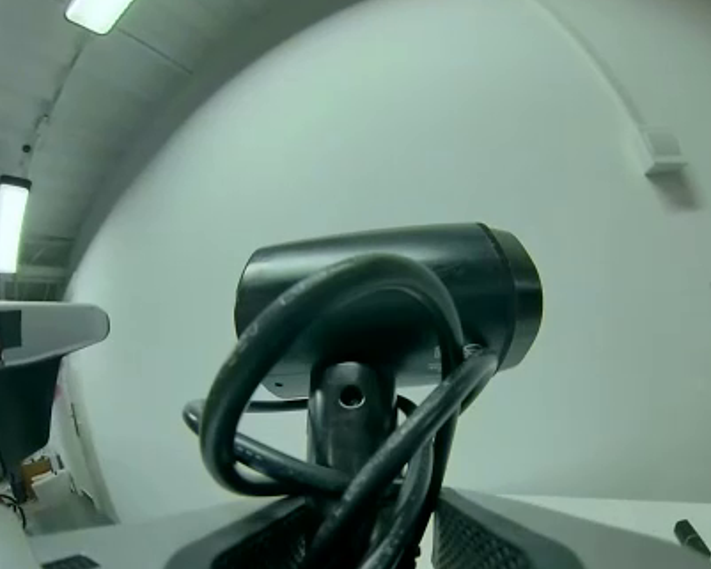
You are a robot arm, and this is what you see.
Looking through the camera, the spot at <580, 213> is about 38.7 centimetres away.
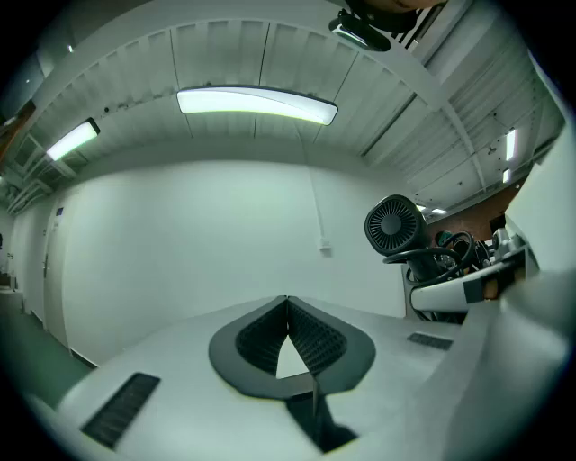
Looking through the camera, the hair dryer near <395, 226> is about 12.8 centimetres away.
